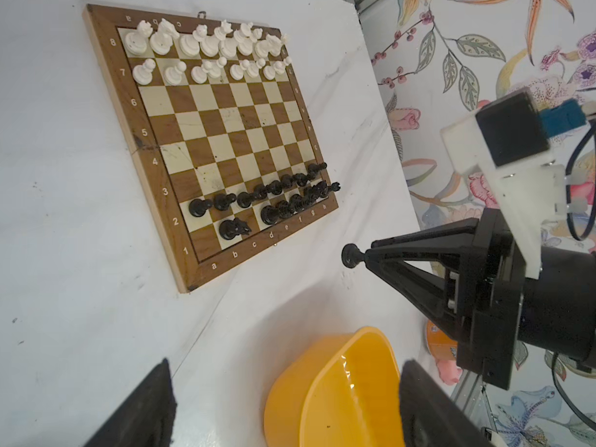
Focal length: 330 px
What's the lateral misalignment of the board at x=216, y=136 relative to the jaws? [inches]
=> 2.7 in to the left
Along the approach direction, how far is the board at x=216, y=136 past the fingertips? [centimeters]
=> approximately 26.1 cm
